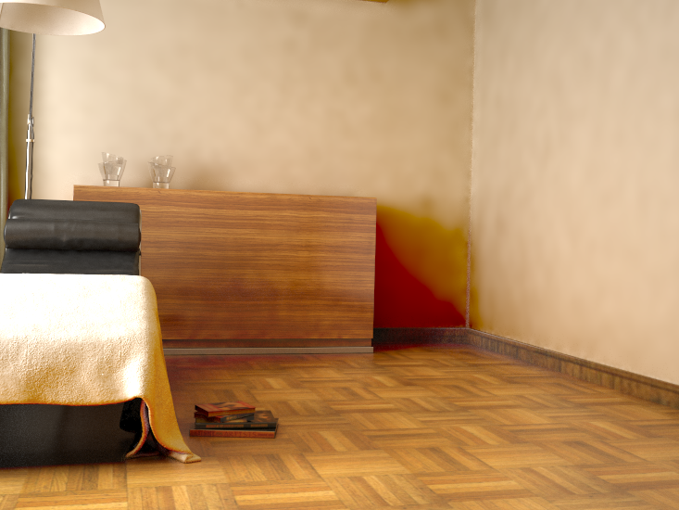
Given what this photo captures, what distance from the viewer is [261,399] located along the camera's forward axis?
3337mm

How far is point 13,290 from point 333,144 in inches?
113

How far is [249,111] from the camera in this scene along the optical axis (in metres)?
4.96

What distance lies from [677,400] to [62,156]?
345 cm

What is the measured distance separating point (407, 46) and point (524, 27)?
32.7 inches

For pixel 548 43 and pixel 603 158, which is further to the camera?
pixel 548 43

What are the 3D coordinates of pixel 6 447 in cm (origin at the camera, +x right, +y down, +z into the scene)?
(-100, 58, 250)

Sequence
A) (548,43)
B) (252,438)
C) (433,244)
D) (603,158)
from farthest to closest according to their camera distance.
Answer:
(433,244) → (548,43) → (603,158) → (252,438)

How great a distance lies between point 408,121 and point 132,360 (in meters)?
3.28

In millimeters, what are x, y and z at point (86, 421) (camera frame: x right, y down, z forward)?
(-876, 575, 2867)

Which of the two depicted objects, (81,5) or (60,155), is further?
(60,155)

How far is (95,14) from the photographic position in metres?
2.85

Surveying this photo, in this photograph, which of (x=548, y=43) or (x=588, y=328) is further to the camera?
(x=548, y=43)

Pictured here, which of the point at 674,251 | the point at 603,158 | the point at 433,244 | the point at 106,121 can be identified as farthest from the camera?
the point at 433,244

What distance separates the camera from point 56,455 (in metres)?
2.43

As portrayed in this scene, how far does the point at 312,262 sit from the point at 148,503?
268 centimetres

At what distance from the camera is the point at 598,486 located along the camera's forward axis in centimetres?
228

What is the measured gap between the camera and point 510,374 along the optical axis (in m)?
4.15

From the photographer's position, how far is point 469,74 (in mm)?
5330

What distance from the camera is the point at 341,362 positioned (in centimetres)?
438

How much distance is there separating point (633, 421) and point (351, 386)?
120 centimetres

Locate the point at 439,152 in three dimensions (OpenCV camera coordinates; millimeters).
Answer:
(650, -666, 5290)

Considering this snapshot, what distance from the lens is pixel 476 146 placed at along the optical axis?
5286mm
